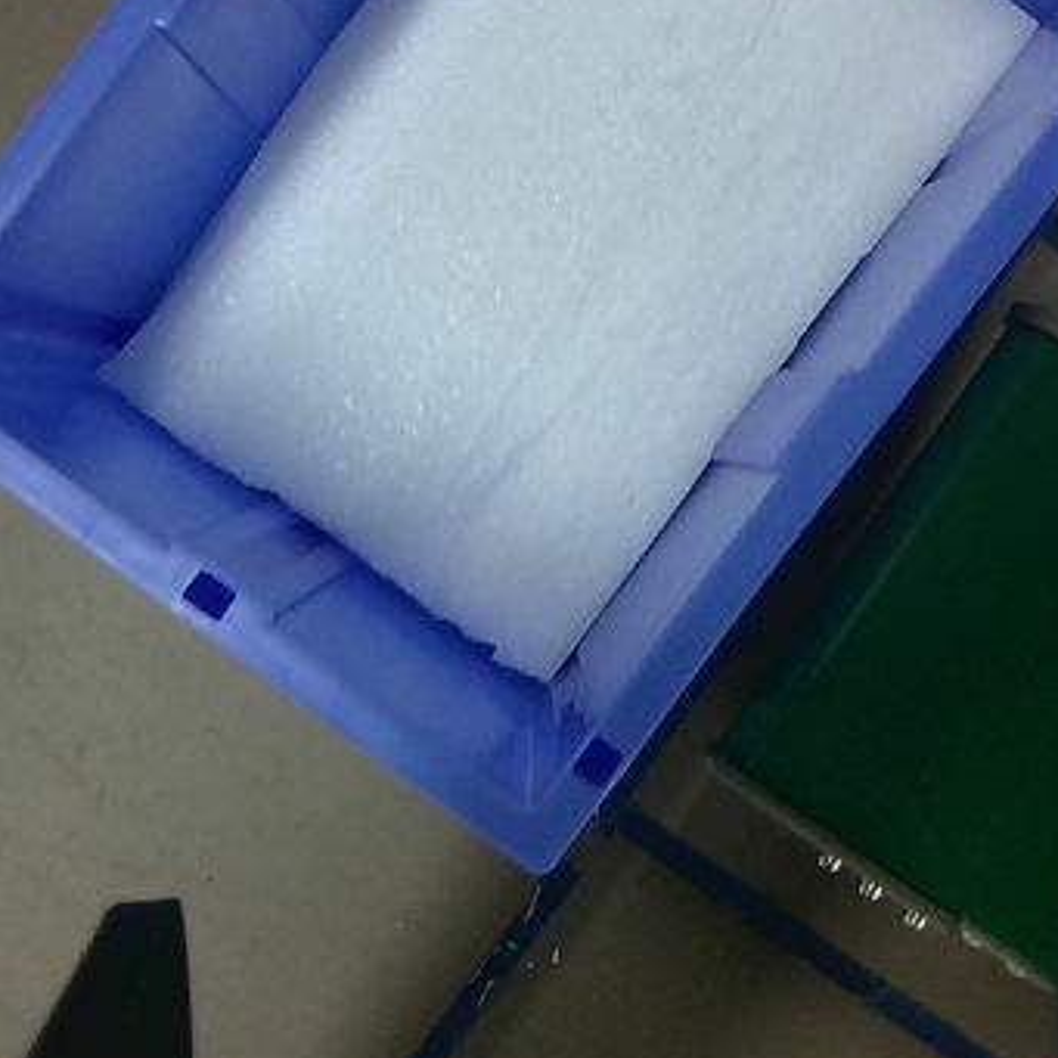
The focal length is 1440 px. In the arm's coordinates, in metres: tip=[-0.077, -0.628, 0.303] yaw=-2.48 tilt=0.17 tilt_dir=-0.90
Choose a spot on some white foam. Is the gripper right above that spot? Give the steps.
White foam: at (656, 69)
Where the gripper would land: (554, 656)
Offset right in the picture ~ 0.034 m
Offset up in the picture ~ 0.177 m
Picture right, in the arm's axes = (cos(yaw), sin(yaw)) = (cos(-2.48), sin(-2.48)) = (-0.789, -0.614)
Picture up, in the arm's axes = (-sin(yaw), cos(yaw)) = (0.614, -0.789)
Move = offset right * picture right + offset up * picture up = 0.034 * (-0.789, -0.614) + 0.177 * (0.614, -0.789) = (0.082, -0.161) m
Target = tip + move = (-0.077, -0.628) + (0.082, -0.161) = (0.005, -0.789) m
Length of the move = sqrt(0.082**2 + (-0.161)**2) = 0.181 m
Lined up (within 0.02 m)? 0.181 >= 0.02, so no
